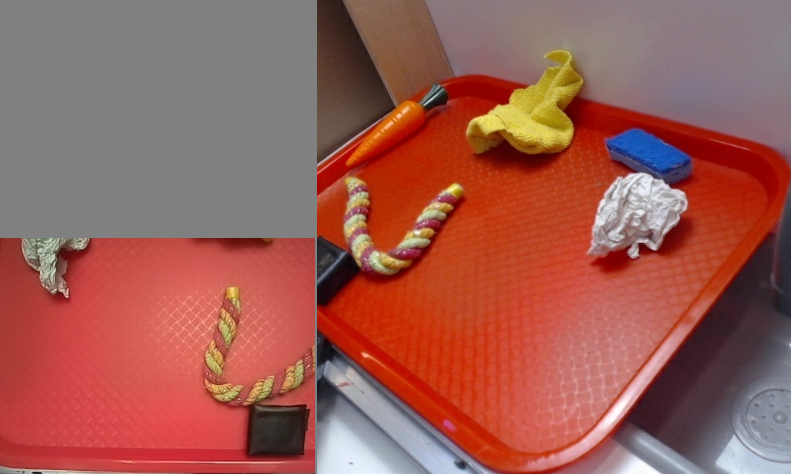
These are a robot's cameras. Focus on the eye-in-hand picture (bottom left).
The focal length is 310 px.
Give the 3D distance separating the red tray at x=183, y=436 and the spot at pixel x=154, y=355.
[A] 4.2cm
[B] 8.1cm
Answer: [B] 8.1cm
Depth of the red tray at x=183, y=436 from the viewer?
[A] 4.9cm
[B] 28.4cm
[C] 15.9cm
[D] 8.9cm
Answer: [B] 28.4cm
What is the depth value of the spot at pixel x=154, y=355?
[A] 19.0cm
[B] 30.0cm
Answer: [B] 30.0cm
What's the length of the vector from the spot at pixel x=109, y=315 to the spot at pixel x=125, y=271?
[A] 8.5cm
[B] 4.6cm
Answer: [B] 4.6cm
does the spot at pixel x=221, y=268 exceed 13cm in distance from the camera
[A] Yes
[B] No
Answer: [A] Yes
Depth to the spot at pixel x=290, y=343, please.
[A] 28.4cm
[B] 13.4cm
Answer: [A] 28.4cm
